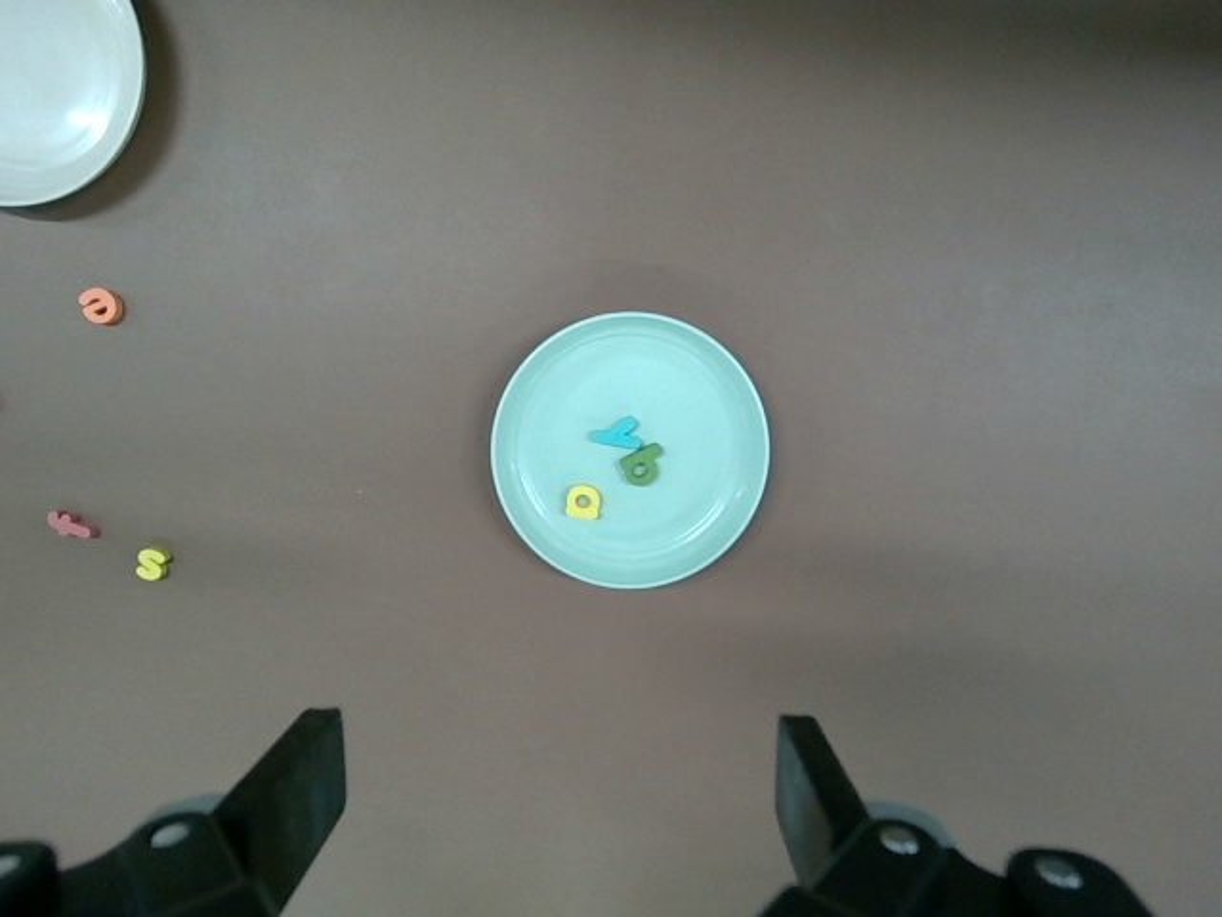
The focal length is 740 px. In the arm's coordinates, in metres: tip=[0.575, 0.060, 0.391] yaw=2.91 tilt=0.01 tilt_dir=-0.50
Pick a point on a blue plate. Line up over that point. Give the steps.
Blue plate: at (617, 381)
Going straight down, the gripper lands at: (603, 483)
Offset right in the picture ~ 0.011 m
Offset up in the picture ~ 0.075 m
Picture right, in the arm's axes = (cos(yaw), sin(yaw)) = (cos(2.91), sin(2.91)) = (-0.973, 0.230)
Picture up, in the arm's axes = (-sin(yaw), cos(yaw)) = (-0.230, -0.973)
Move = offset right * picture right + offset up * picture up = 0.011 * (-0.973, 0.230) + 0.075 * (-0.230, -0.973) = (-0.028, -0.070) m
New position = tip + move = (0.575, 0.060) + (-0.028, -0.070) = (0.547, -0.010) m
Length of the move = sqrt((-0.028)**2 + (-0.070)**2) = 0.075 m
Lined up to begin with (within 0.02 m)? 0.075 >= 0.02, so no
